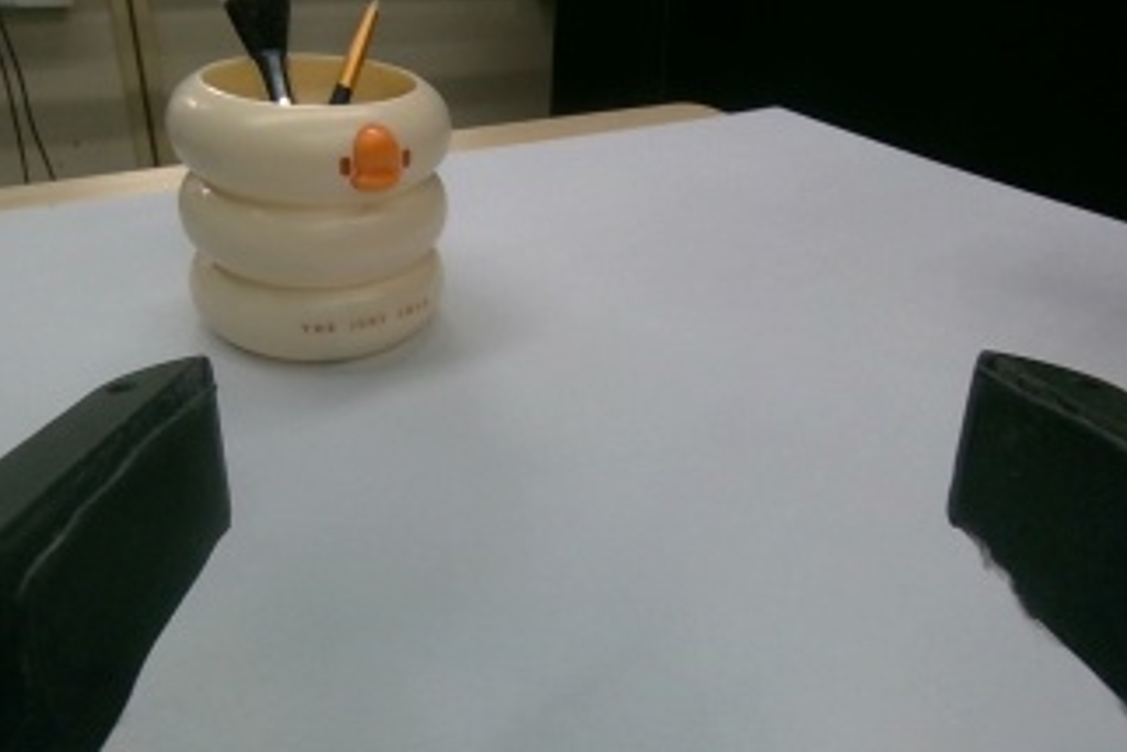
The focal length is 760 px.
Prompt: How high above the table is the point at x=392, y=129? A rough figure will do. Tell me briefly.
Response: Its height is 0.09m.

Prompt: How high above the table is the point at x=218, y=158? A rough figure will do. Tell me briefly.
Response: Its height is 0.08m.

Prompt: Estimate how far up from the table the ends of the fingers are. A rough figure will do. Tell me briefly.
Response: The drop is 0.11m.

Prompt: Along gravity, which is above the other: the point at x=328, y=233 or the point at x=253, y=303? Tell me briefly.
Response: The point at x=328, y=233 is higher.

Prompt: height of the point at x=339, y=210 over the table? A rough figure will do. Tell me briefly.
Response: It's 0.06m up.

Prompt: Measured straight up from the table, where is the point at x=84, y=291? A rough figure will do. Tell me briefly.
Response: Its height is 0.00m.

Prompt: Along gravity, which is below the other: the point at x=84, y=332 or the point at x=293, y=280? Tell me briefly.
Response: It's the point at x=84, y=332.

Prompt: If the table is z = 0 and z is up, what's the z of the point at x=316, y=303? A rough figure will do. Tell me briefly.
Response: It's 0.03m up.

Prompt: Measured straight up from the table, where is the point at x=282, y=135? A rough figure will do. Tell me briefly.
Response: It's 0.09m up.

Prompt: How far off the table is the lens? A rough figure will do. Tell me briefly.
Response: It's 0.17m up.

